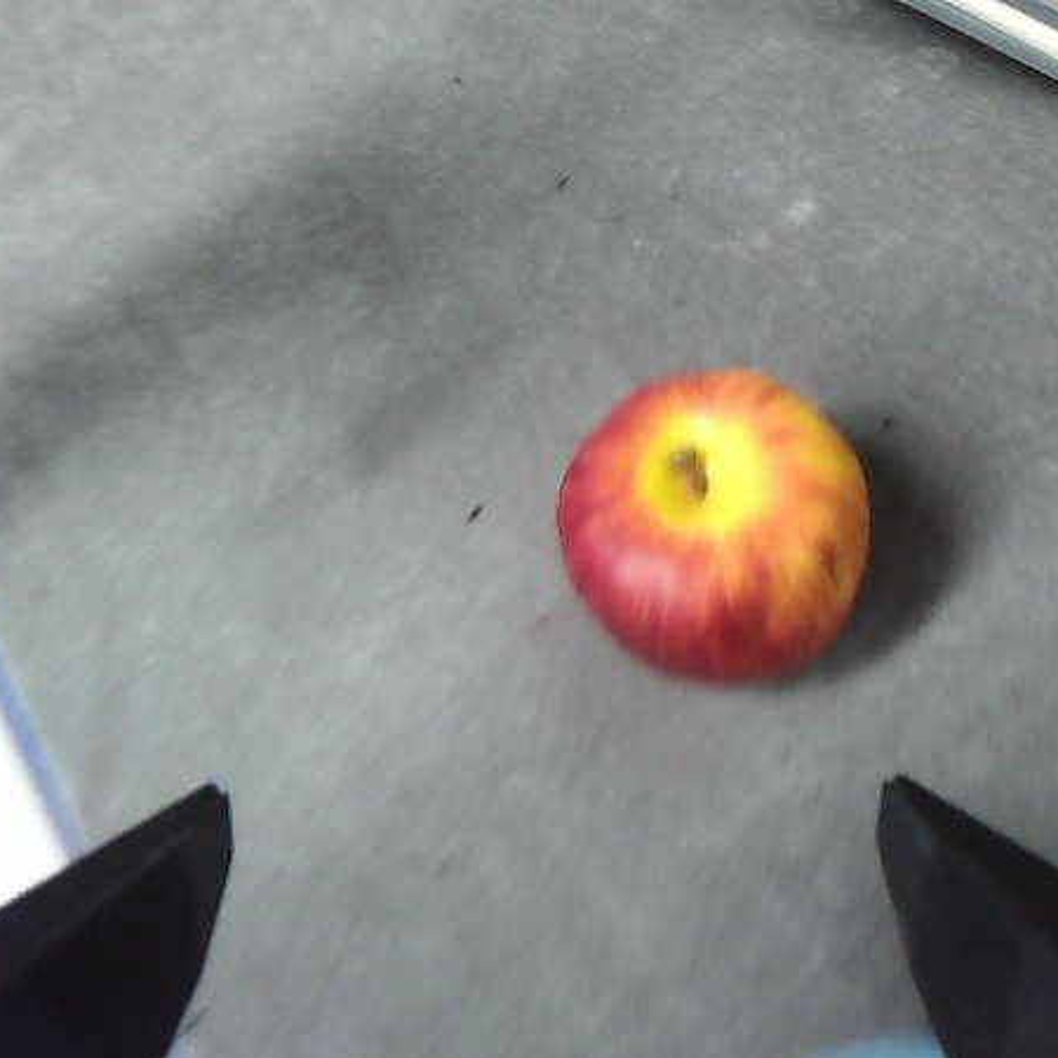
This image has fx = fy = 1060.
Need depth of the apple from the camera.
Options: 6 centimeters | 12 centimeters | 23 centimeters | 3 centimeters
23 centimeters
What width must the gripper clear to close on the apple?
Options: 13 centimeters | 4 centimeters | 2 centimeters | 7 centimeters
7 centimeters
